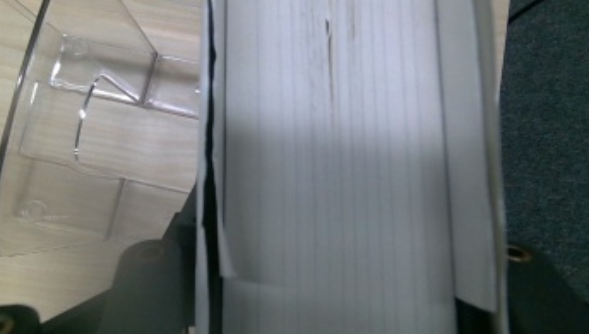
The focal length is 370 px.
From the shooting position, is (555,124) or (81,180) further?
(555,124)

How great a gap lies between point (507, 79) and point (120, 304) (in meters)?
1.12

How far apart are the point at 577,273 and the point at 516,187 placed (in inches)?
10.02

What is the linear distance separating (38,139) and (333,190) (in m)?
0.28

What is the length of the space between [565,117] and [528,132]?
0.349ft

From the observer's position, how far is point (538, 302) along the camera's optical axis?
6.2cm

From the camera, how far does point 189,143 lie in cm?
27.0

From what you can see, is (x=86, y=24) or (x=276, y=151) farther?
(x=86, y=24)

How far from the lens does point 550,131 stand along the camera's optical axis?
0.98m

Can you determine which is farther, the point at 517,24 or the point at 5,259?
the point at 517,24

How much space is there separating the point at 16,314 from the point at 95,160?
0.23 m

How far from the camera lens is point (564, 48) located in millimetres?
1005

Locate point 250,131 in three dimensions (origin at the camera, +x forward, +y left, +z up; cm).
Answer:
(6.8, 0.8, 0.7)

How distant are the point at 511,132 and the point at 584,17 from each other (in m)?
0.37

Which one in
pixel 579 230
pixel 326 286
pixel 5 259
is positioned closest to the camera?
pixel 326 286

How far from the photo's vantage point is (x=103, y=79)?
27.0cm

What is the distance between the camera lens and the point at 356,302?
66 millimetres

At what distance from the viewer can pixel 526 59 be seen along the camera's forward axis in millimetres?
999

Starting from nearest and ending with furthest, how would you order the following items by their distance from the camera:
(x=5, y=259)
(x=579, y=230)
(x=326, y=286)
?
(x=326, y=286), (x=5, y=259), (x=579, y=230)

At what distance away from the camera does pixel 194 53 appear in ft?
0.90

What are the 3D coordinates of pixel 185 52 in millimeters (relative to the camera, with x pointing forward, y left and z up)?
(275, 82, 86)

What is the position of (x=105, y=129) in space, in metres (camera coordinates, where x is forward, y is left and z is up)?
(0.267, 0.140, 0.028)

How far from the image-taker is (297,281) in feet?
0.22
